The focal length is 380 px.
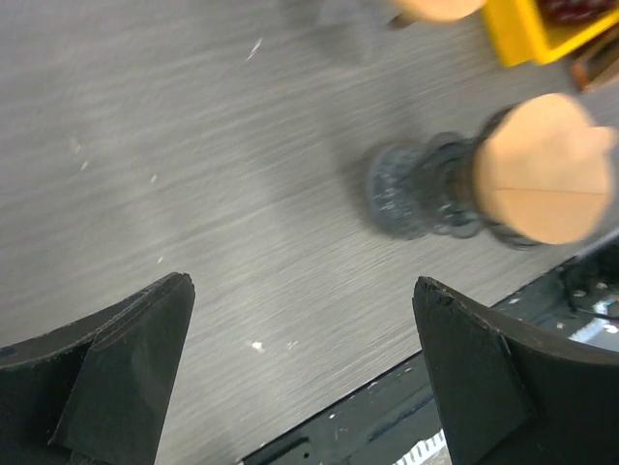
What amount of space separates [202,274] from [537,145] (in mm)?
292

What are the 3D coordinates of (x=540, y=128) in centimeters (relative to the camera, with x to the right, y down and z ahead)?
(15.3, -7.0, 25.0)

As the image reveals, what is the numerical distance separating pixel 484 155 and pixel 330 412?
311 millimetres

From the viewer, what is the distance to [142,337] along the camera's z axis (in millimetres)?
103

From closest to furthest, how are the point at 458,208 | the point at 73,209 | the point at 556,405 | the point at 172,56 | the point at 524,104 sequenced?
the point at 556,405 < the point at 524,104 < the point at 458,208 < the point at 73,209 < the point at 172,56

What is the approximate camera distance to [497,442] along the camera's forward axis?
84 mm

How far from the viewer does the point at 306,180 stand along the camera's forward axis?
0.393 m

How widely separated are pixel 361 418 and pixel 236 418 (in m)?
0.142

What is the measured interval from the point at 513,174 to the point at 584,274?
1.334ft

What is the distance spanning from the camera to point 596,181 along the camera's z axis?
0.881ft

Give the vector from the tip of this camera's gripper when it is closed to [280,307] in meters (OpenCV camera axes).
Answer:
(-0.027, 0.056, 0.240)

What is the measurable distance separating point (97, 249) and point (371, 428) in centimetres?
34.6

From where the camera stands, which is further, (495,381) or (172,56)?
(172,56)

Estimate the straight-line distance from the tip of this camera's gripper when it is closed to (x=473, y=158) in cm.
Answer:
16.9

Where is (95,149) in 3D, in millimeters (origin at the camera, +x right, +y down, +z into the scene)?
(-185, -73, 324)

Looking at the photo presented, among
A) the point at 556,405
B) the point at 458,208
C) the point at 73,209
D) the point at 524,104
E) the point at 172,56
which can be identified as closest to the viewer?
the point at 556,405

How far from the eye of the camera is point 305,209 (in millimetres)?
394

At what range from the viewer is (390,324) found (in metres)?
0.436

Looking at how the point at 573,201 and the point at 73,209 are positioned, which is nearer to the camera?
the point at 573,201

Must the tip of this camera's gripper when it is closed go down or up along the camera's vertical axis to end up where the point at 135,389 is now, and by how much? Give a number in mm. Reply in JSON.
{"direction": "down", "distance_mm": 23}

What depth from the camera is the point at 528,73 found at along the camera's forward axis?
49.6 cm

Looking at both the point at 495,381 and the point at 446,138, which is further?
the point at 446,138

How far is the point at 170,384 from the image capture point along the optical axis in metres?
0.125

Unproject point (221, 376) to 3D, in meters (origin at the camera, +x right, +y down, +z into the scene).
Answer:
(-0.087, 0.138, 0.370)

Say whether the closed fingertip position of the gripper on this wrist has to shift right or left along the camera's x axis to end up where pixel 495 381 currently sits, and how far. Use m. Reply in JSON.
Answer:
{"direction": "right", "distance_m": 0.045}

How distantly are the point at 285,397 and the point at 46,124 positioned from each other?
33.5 cm

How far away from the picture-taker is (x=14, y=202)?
0.305m
